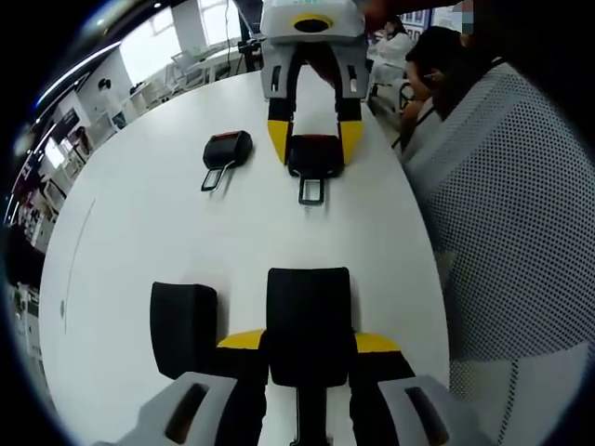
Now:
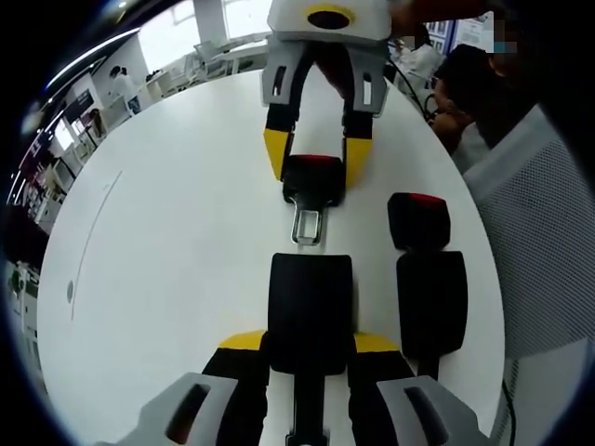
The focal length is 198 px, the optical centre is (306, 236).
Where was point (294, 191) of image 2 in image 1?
moved
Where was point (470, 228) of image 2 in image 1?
[402, 232]
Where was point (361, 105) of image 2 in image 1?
moved
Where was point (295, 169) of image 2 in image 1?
moved
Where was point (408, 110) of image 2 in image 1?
hidden
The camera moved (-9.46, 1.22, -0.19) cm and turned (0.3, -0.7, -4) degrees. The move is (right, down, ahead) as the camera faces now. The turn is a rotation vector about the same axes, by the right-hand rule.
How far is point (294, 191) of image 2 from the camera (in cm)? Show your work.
Same point in image 1: it moved, so can't triangulate
Depth ≈ 16.6 cm
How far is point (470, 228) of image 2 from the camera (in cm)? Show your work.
Same point in image 1: (402, 232)
Lens distortion: too large to triangulate
Depth ≈ 16.3 cm
